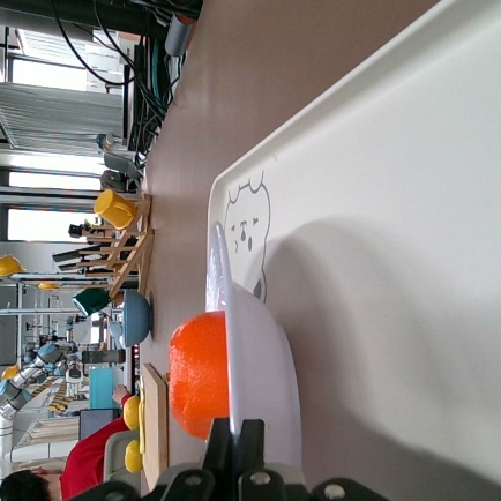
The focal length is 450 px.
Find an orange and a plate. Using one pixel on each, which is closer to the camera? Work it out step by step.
Orange: at (200, 376), depth ≈ 21.7 cm
Plate: at (268, 346), depth ≈ 19.2 cm
Comparison: 19.2 < 21.7
Closer: plate
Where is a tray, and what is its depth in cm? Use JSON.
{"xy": [450, 231], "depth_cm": 14.1}
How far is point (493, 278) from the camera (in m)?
0.125
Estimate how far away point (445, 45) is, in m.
0.142
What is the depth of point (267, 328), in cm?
20.1
